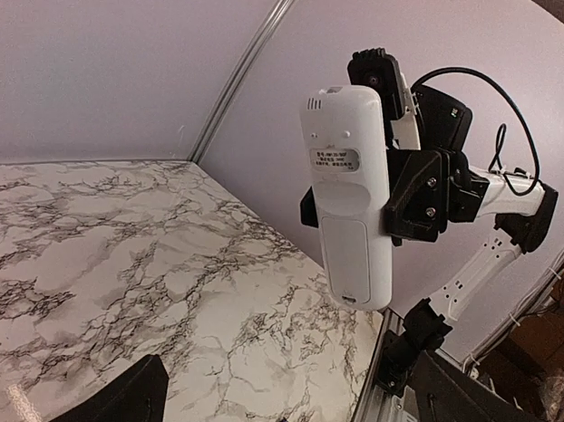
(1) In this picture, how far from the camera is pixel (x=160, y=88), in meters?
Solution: 0.663
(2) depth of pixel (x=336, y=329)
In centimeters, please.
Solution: 56.4
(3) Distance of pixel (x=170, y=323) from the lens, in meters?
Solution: 0.373
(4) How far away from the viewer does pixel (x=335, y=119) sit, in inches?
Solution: 5.8
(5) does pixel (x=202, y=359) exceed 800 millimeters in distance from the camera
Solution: no
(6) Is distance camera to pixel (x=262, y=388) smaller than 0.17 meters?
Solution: no
